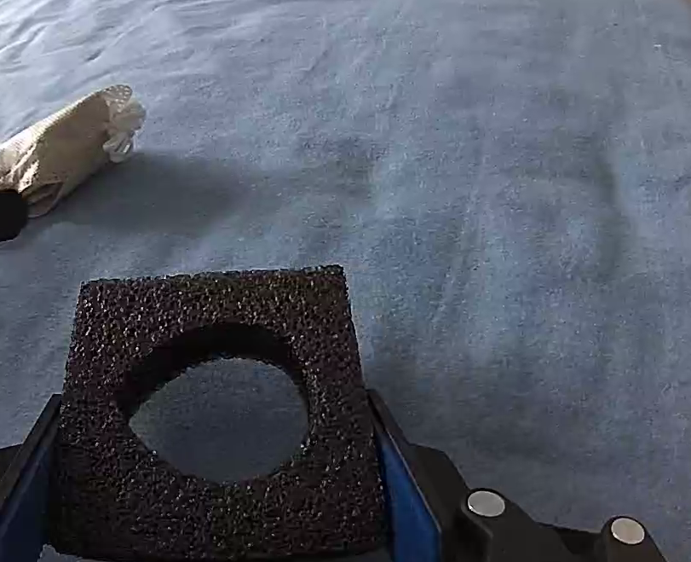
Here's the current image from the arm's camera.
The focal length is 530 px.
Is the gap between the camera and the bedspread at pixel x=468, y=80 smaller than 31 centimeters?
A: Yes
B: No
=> A
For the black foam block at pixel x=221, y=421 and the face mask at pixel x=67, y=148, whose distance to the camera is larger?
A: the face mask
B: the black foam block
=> A
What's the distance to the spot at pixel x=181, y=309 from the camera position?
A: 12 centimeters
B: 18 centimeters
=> A
